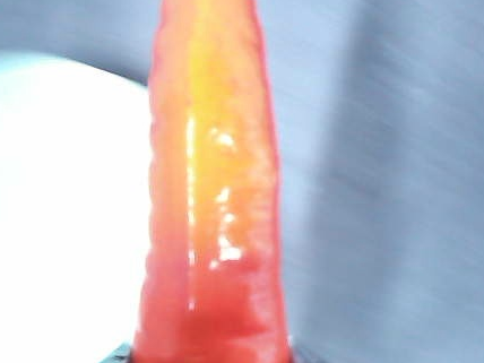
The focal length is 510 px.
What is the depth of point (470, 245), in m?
0.217
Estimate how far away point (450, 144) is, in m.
0.220
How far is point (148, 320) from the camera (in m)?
0.111
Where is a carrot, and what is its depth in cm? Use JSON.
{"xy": [210, 353], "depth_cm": 10.6}
